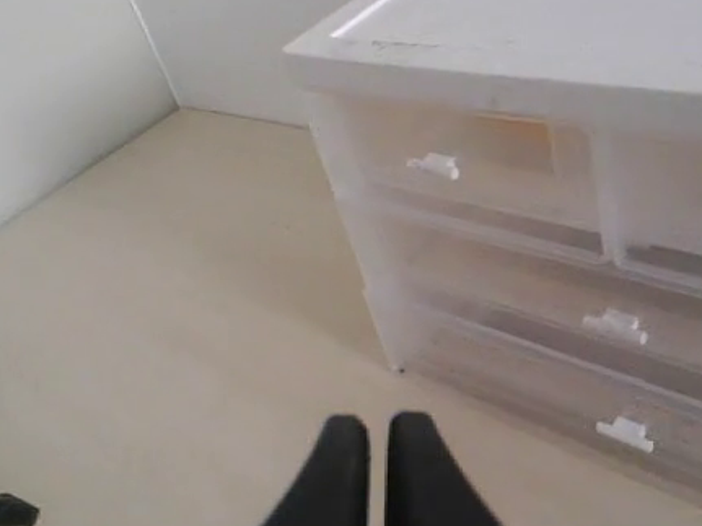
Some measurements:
Question: Please report the distance between the lens and point <41, 272>.
A: 167.9 cm
B: 83.1 cm
C: 118.1 cm
D: 58.4 cm
Answer: B

Question: How long would a straight line from point <43, 259> to point <367, 103> be?
A: 81.8 cm
B: 55.7 cm
Answer: B

Question: Point <367, 103> or point <136, 74>: which one is farther away from the camera?
A: point <367, 103>
B: point <136, 74>
Answer: B

